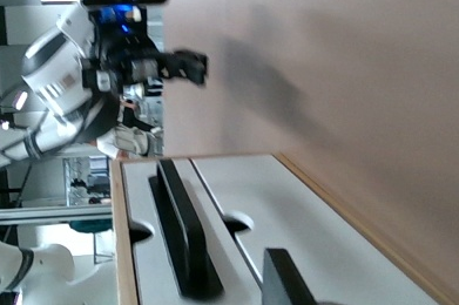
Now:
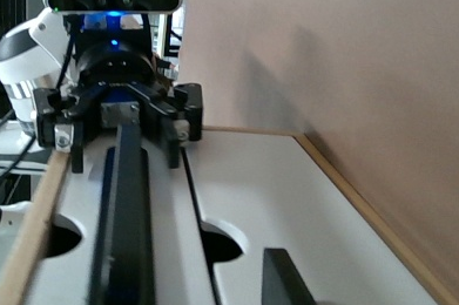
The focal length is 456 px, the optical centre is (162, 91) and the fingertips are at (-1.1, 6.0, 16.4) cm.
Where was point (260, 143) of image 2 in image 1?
[249, 162]
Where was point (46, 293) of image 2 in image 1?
[143, 259]
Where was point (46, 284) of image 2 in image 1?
[143, 255]
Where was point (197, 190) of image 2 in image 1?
[215, 197]
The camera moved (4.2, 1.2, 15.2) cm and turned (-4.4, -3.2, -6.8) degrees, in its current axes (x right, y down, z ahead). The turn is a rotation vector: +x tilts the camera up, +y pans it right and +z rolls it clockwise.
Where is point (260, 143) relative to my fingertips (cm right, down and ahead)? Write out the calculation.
Same point in image 1: (249, 162)
Lens distortion: small
With the camera's turn undone = (249, 162) rotated by (4.4, 3.2, 6.8) degrees = (268, 138)
Disparity in x = 268 − 260 = 8 px, too small to triangulate
Depth by eye ≈ 37.8 cm
Right of the camera = (x − centre x) × depth ÷ focal length = (260 − 162) × 37.8 ÷ 456 = 8.1 cm
Down from the camera = (y − centre y) × depth ÷ focal length = (143 − 91) × 37.8 ÷ 456 = 4.3 cm
From the fingertips = (right, down, depth) − fingertips = (8.1, 4.3, 37.8) − (-1.1, 6.0, 16.4) = (9.2, -1.7, 21.4) cm
Between the fingers? no
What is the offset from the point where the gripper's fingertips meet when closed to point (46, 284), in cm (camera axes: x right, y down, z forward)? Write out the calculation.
Same point in image 1: (143, 255)
Lens distortion: small
With the camera's turn undone = (143, 255) rotated by (4.4, 3.2, 6.8) degrees = (152, 214)
Disparity in x = 152 − 46 = 106 px
Pixels from centre = 152 − 162 = -10 px
Depth = (focal length × move right − pixels from centre × move ahead) ÷ disparity = (456 × 4.2 − (-10) × 15.2) ÷ 106 = (1915.2 − (-152)) ÷ 106 = 2067.2 ÷ 106 = 19.5 cm
Right of the camera ≈ -5.0 cm
Down from the camera ≈ 8.4 cm
From the fingertips = (right, down, depth) − fingertips = (-5.0, 8.4, 19.5) − (-1.1, 6.0, 16.4) = (-3.9, 2.4, 3.1) cm
Between the fingers? no
